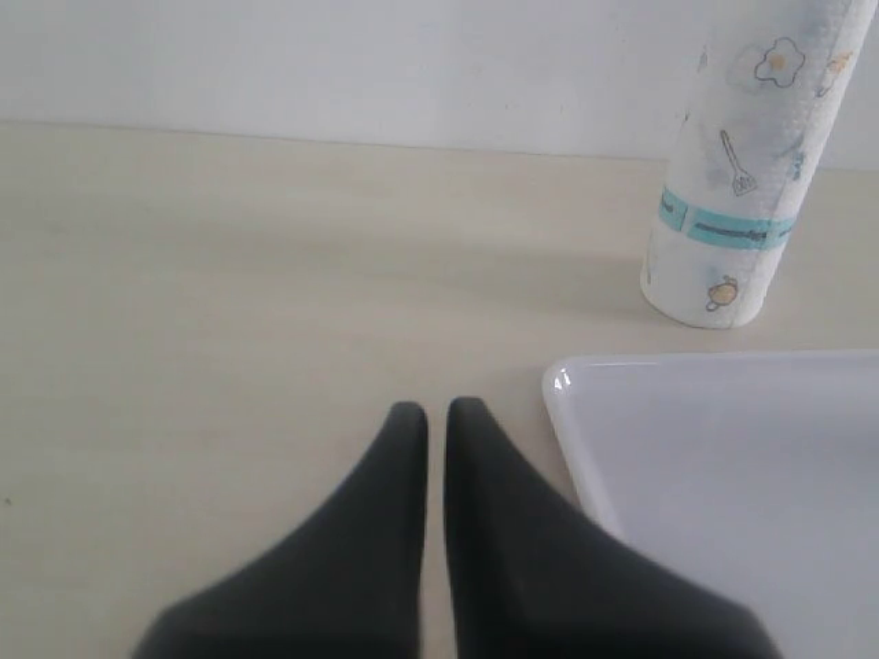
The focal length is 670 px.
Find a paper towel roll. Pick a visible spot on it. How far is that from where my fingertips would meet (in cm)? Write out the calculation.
Where the fingertips would meet: pixel (446, 479), depth ≈ 12.0 cm
Paper towel roll: pixel (742, 165), depth ≈ 39.0 cm
Ahead = object depth − fingertip depth = 39.0 − 12.0 = 27.0 cm
Right of the fingertips ≈ 17.3 cm
Down from the fingertips ≈ -10.8 cm
Distance = √(ahead² + right² + down²) = √(27.0² + 17.3² + (-10.8)²) = 33.8 cm
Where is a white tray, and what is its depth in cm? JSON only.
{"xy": [742, 468], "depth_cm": 33.3}
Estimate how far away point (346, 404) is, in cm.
35.9
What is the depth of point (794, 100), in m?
0.37
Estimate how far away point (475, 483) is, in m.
0.09
